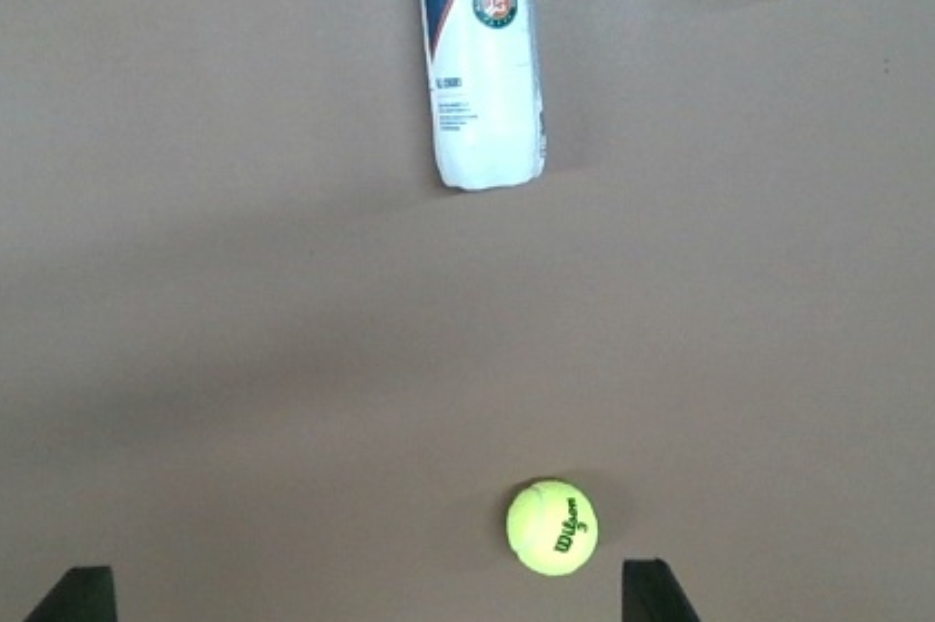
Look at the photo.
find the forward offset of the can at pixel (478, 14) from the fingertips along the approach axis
~15.2 inches
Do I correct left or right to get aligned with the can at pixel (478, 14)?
right
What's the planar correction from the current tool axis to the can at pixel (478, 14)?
1.8 inches right, 6.7 inches up
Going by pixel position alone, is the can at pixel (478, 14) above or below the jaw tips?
above
